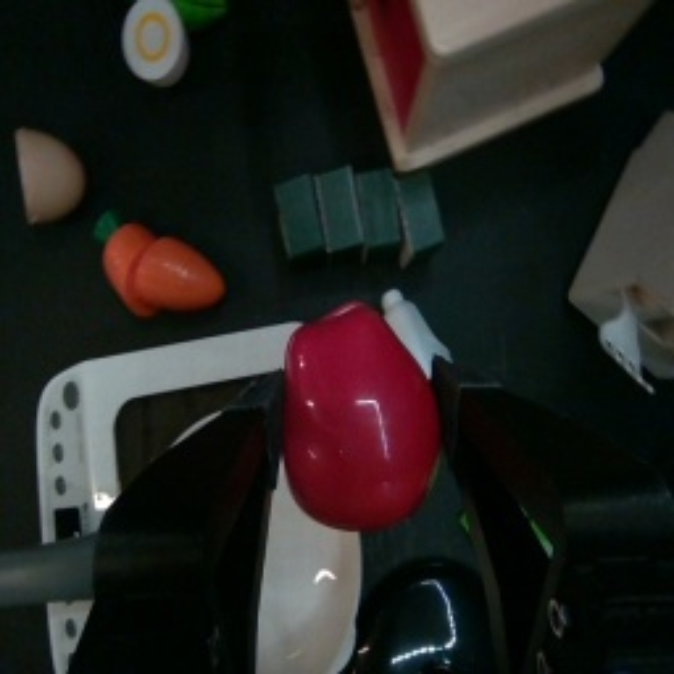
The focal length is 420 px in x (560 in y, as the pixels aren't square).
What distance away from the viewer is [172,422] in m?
0.25

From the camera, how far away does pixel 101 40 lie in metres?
0.29

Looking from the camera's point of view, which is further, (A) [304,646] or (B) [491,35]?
(A) [304,646]

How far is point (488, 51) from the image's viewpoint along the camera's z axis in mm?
199

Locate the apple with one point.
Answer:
[364, 417]

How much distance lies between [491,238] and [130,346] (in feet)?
0.81

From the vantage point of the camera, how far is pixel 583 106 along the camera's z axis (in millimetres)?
290

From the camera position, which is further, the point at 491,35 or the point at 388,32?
the point at 388,32

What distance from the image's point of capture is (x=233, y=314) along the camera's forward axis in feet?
0.90

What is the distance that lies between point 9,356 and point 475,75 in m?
0.32

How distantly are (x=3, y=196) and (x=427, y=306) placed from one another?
0.29 meters

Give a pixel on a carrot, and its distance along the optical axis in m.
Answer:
(154, 264), 0.248 m

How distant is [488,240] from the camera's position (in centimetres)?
28.1

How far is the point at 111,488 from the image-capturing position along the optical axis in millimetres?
240

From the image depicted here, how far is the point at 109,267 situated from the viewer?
253mm

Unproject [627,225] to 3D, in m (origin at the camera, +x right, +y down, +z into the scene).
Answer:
(0.176, -0.050, 0.250)

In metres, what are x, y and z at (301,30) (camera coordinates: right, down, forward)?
(-0.027, -0.163, 0.293)

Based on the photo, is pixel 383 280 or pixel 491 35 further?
pixel 383 280

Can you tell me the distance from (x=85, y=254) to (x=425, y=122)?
0.756ft
